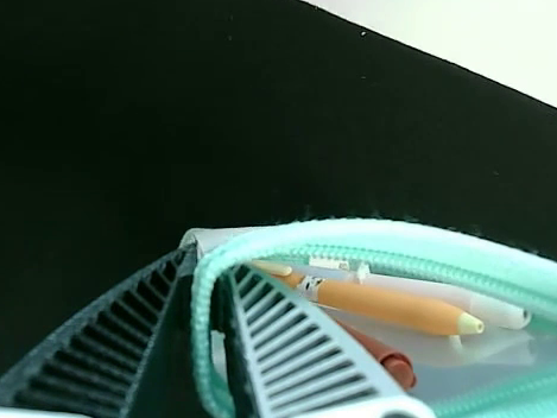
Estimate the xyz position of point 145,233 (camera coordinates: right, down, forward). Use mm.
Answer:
(-67, 12, 271)

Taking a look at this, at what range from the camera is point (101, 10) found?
0.949 feet

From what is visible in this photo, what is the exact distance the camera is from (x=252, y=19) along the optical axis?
316mm

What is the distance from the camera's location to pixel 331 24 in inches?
13.04

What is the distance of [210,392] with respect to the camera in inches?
5.07

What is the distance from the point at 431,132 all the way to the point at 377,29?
0.238ft

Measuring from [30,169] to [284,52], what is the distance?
0.515ft

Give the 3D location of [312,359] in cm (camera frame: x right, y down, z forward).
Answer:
(0.6, 2.6, 9.5)

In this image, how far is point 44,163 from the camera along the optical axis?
0.864ft

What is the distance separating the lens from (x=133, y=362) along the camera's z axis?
9.6 cm

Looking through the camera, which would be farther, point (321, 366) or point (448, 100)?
point (448, 100)

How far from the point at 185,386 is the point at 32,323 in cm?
7.7

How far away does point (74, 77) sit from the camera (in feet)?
0.907

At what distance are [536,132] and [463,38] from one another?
0.250 ft

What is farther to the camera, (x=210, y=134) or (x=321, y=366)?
(x=210, y=134)

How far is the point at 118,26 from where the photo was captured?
0.290 meters
